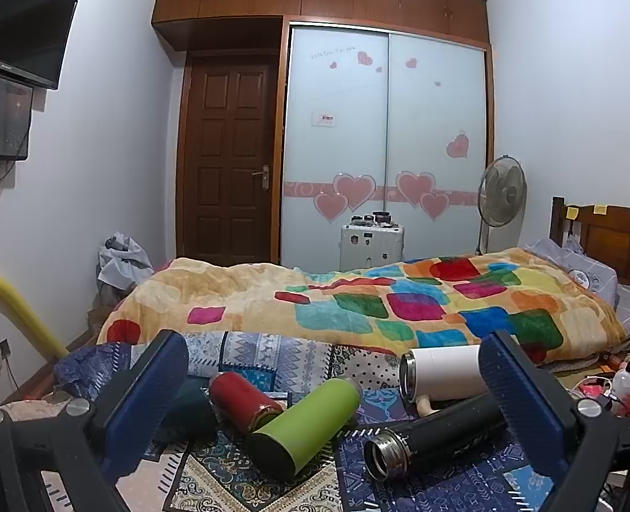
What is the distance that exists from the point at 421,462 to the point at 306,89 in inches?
89.89

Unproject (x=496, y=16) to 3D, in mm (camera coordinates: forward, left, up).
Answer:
(1893, -1331, 1761)

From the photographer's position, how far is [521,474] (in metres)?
0.30

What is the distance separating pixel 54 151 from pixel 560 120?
256.3cm

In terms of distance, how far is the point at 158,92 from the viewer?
2376 mm

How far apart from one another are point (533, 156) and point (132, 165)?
260.4 centimetres

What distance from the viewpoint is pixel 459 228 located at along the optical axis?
235.5cm

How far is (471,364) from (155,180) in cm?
269.1

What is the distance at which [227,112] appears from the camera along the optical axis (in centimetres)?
271.1

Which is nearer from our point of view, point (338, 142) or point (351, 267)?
point (351, 267)

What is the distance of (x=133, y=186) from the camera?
216.3 centimetres

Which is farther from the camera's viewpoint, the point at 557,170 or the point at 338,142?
the point at 338,142

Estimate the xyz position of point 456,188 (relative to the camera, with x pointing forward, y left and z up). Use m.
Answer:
(2.306, -0.996, 0.466)

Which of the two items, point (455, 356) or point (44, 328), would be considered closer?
point (455, 356)

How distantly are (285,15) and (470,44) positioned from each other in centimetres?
137.5

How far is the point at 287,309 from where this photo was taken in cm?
82.8

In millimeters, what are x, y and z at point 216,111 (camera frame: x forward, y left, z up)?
(2707, 841, 1200)

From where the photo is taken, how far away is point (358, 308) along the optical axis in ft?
2.96

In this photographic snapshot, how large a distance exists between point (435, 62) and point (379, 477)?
2.54 meters

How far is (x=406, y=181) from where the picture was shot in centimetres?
229.3

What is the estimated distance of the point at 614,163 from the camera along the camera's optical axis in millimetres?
1109

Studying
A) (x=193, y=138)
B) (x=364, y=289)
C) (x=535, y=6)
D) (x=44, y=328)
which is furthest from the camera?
(x=193, y=138)

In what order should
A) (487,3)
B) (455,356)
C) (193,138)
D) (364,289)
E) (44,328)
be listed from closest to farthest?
1. (455,356)
2. (364,289)
3. (44,328)
4. (487,3)
5. (193,138)
